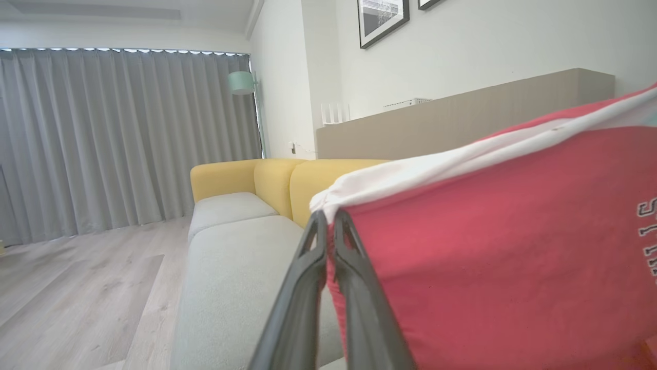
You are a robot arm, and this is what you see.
<question>Is pixel (196, 206) further away from the camera than pixel (165, 216)? Write 1 for yes and 0 for no.</question>
<answer>0</answer>
<question>Give the depth of pixel (264, 310) relative to the camera. Tell me briefly.</question>
<answer>The camera is separated from pixel (264, 310) by 2.1 ft.</answer>
<question>Answer this for the image: pixel (51, 174) closer to the camera than pixel (563, 29)? Write 1 for yes and 0 for no.</question>
<answer>0</answer>
<question>How far is it from pixel (189, 55) over to pixel (264, 310)? Tell me briefly.</question>
<answer>The actual distance between pixel (189, 55) and pixel (264, 310) is close to 12.1 ft.</answer>
<question>Identify whichever of pixel (189, 55) and pixel (204, 224) lies farther from the camera. Tell me briefly.</question>
<answer>Of pixel (189, 55) and pixel (204, 224), the camera is farther from pixel (189, 55).</answer>
